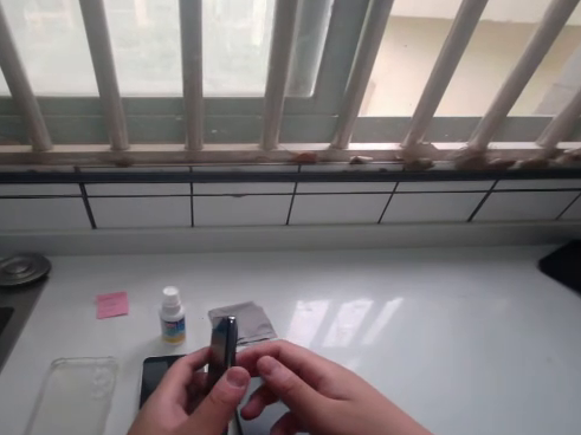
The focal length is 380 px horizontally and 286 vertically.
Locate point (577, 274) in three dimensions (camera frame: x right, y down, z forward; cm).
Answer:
(41.5, 11.4, 66.4)

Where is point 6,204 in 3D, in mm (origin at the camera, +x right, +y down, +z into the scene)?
(-409, -26, 479)

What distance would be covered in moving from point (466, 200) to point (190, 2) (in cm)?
54.4

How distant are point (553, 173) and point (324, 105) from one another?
14.17 inches

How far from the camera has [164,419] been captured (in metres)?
0.256

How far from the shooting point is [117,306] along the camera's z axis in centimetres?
46.4

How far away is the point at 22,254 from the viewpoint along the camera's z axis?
1.728 feet

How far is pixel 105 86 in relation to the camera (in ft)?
1.353

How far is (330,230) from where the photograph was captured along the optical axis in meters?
0.641

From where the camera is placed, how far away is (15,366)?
1.202 feet

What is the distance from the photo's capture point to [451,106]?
1.970 m

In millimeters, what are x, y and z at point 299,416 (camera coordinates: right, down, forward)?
(5, 182, 267)

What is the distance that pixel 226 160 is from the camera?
505mm

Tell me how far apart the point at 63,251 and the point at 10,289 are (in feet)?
0.343

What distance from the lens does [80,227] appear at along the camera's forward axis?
0.530 metres
